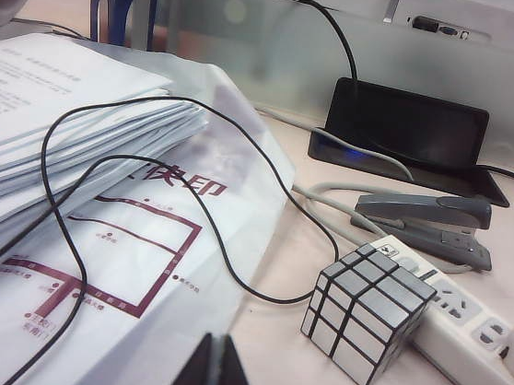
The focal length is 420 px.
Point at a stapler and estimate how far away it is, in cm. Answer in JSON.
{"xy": [438, 226], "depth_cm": 40.4}
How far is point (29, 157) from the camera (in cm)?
28.4
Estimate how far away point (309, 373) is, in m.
0.271
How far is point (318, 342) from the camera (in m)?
0.287
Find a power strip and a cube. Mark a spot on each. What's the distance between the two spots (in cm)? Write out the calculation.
Power strip: at (460, 336), depth ≈ 27.7 cm
Cube: at (367, 302), depth ≈ 25.5 cm
Difference across the image ≈ 7.2 cm
Depth difference = 27.7 - 25.5 = 2.2 cm
Straight-line distance = sqrt(difference across the image^2 + depth difference^2) = sqrt(7.2^2 + 2.2^2) = 7.5 cm
